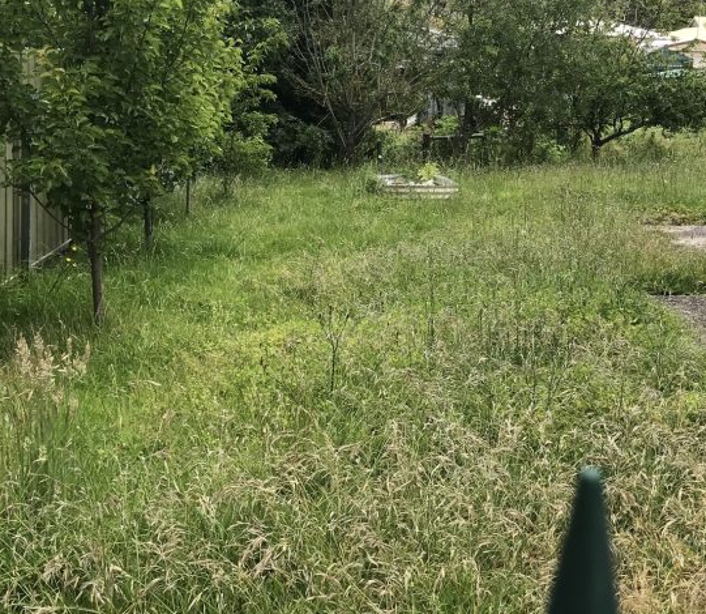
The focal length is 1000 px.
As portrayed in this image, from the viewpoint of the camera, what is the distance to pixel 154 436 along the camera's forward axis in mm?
4243

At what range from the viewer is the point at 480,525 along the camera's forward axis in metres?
3.34

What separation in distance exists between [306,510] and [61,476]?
92 cm

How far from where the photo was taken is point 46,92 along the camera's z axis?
596 cm

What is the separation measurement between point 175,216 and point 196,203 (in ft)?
4.77

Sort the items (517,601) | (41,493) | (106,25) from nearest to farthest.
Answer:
(517,601)
(41,493)
(106,25)

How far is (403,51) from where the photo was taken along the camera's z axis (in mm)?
18277

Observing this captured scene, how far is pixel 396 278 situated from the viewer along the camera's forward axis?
7416mm

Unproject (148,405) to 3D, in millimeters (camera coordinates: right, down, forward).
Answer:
(-961, 462, 4770)

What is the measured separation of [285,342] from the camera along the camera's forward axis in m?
5.71

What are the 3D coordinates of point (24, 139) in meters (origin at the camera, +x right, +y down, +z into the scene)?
(-2.00, -1.02, 6.15)

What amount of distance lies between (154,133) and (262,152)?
24.6 ft

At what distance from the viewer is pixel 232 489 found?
134 inches

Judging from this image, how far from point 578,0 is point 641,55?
2495 millimetres

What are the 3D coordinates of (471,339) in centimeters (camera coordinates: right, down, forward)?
(66, 18, 555)

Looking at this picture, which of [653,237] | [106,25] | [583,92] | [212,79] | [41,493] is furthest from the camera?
[583,92]

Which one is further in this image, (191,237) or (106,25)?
(191,237)

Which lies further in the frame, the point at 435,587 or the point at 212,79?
the point at 212,79

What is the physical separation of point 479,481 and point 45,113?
3799 mm

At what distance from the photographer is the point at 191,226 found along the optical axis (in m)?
10.8

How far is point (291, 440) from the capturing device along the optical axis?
421 centimetres

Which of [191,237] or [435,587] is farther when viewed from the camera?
[191,237]

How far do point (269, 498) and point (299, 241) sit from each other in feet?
21.4
